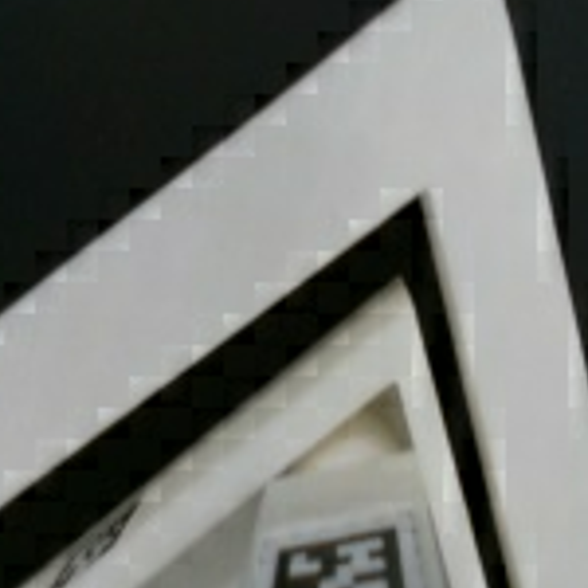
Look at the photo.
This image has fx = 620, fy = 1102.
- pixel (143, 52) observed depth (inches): 6
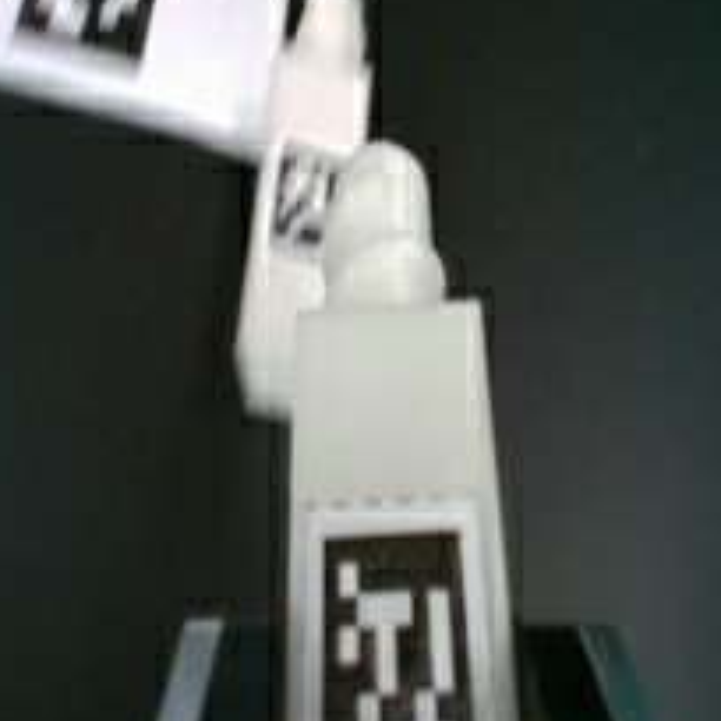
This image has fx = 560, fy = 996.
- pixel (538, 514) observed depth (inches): 7
